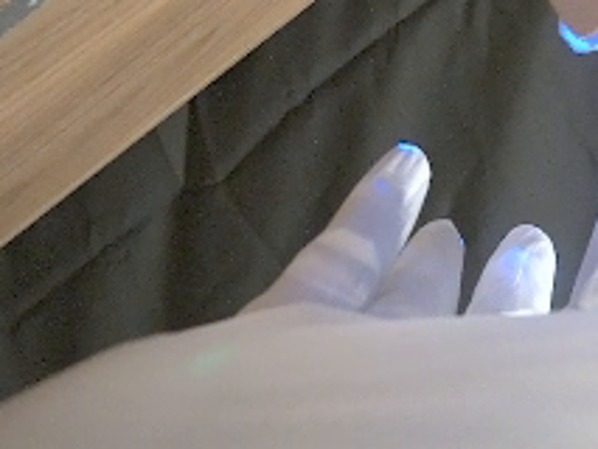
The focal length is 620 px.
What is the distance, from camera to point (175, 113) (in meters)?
0.594

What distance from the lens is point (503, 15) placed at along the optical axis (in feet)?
1.755

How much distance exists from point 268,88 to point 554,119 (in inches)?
9.78

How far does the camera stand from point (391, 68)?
556 millimetres

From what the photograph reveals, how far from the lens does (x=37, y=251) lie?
625 mm

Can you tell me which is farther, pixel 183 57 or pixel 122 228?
pixel 122 228

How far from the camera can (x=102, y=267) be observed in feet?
2.033

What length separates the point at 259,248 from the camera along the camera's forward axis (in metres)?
0.595

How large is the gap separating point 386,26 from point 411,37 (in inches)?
0.88

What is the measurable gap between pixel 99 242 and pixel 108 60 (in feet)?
0.717

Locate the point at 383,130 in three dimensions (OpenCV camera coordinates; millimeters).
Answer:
(76, -76, 562)

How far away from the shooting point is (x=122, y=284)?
619 millimetres

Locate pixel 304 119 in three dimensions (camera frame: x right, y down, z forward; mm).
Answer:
(11, -82, 574)

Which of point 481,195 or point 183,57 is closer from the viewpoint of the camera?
point 183,57

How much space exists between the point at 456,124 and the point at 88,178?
0.992ft

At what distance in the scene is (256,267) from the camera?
0.597 metres

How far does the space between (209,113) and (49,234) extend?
0.526ft

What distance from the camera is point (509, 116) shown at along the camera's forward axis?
1.780 ft

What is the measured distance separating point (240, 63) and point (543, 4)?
0.262 metres

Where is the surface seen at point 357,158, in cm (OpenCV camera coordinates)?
(5.5, -5.3, 56.8)
